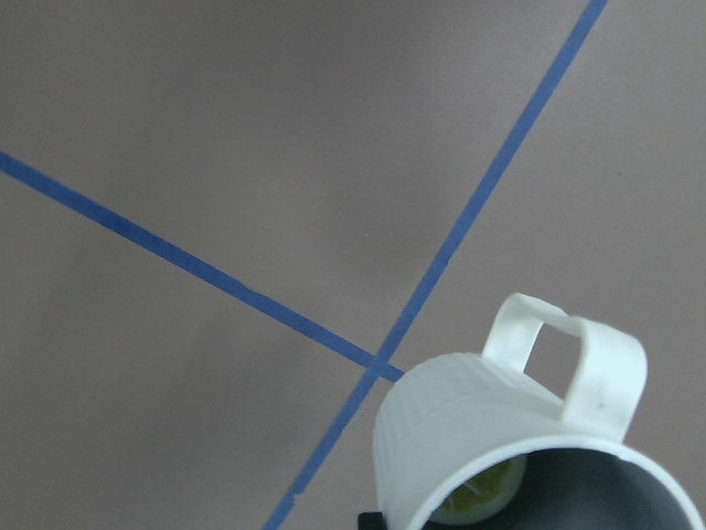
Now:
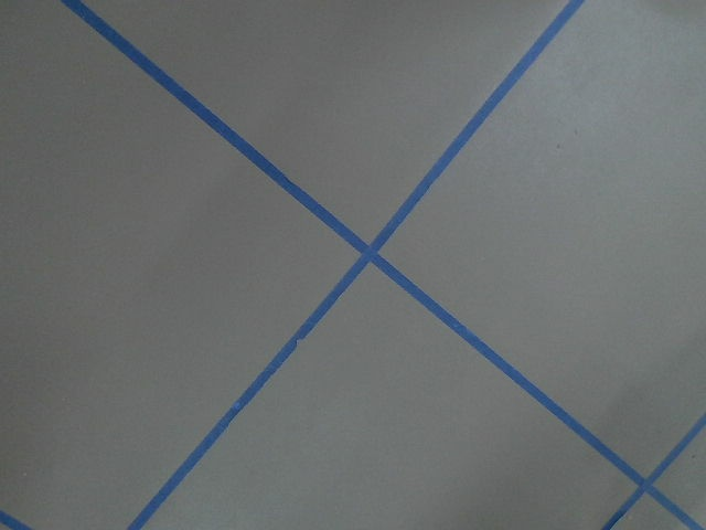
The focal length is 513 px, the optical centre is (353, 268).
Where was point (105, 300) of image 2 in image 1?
[18, 500]
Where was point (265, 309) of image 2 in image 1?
[245, 469]
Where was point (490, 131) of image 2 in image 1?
[522, 172]
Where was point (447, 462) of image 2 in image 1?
out of view
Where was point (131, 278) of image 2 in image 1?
[49, 464]
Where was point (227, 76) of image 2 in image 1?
[131, 160]
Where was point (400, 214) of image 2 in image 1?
[413, 307]
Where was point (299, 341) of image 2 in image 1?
[300, 500]
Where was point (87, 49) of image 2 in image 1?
out of view
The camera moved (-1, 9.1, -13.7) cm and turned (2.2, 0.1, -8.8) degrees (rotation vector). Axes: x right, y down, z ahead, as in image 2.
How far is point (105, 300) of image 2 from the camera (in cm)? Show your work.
Match in image 1: (18, 500)
Lens distortion: small
With the camera's turn undone = (18, 500) rotated by (-2.2, -0.1, 8.8) degrees = (-22, 469)
Shift in y = 469 − 300 = 169 px
Pixels from centre = 469 − 268 = 201 px
Depth = (focal length × move down − pixels from centre × move ahead) / shift = (513 × 9.1 − 201 × (-13.7)) / 169 = (4668.3 − (-2753.7)) / 169 = 7422 / 169 = 43.9 cm
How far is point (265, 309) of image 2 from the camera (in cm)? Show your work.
Match in image 1: (245, 469)
Lens distortion: small
With the camera's turn undone = (245, 469) rotated by (-2.2, -0.1, 8.8) degrees = (211, 473)
Shift in y = 473 − 309 = 164 px
Pixels from centre = 473 − 268 = 205 px
Depth = (focal length × move down − pixels from centre × move ahead) / shift = (513 × 9.1 − 205 × (-13.7)) / 164 = (4668.3 − (-2808.5)) / 164 = 7476.8 / 164 = 45.6 cm
